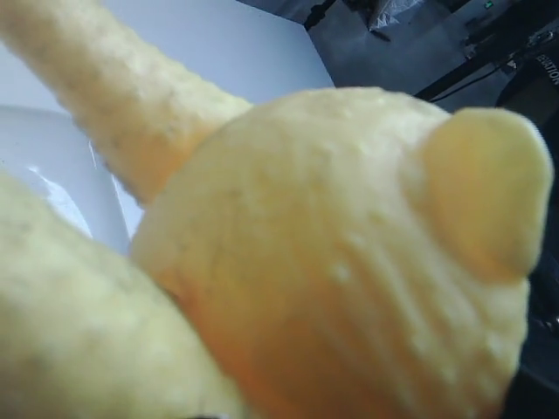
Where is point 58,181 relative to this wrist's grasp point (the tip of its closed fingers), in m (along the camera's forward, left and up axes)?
(0.209, 0.167, 0.039)

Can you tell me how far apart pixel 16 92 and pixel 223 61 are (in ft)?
0.929

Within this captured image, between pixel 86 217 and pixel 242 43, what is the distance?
0.389 metres

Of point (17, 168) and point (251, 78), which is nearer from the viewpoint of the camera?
point (17, 168)

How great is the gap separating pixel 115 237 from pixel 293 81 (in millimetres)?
433

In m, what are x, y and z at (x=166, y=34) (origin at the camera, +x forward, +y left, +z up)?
(0.510, 0.131, 0.184)

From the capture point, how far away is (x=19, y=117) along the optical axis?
326mm

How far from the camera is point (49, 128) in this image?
0.338 meters

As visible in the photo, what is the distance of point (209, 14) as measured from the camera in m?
0.598

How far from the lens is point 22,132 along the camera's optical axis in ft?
1.066

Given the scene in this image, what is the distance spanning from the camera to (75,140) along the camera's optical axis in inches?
13.76

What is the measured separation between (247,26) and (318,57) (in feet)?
0.599

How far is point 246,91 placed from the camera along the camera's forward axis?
575mm

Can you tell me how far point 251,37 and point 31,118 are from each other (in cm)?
39.4

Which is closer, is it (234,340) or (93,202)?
(234,340)

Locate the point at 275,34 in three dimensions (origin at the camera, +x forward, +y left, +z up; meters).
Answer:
(0.714, 0.004, 0.258)

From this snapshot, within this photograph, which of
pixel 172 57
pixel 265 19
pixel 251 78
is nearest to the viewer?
pixel 172 57

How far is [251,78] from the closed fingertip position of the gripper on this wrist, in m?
0.516

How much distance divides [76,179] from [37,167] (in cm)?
2.8

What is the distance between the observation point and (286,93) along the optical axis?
0.648 metres

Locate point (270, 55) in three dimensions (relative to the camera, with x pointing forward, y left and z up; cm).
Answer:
(66.8, 1.2, 20.9)

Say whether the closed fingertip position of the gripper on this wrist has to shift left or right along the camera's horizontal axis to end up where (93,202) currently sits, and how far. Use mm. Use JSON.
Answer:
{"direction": "left", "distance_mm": 146}

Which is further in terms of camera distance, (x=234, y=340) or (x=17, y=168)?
(x=17, y=168)

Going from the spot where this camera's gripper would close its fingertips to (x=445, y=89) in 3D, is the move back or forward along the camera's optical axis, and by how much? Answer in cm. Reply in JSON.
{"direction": "forward", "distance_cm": 110.6}

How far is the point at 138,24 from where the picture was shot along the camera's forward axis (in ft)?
1.582

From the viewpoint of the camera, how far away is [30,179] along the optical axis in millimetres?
314

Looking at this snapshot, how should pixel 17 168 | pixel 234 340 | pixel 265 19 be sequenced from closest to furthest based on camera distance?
pixel 234 340 → pixel 17 168 → pixel 265 19
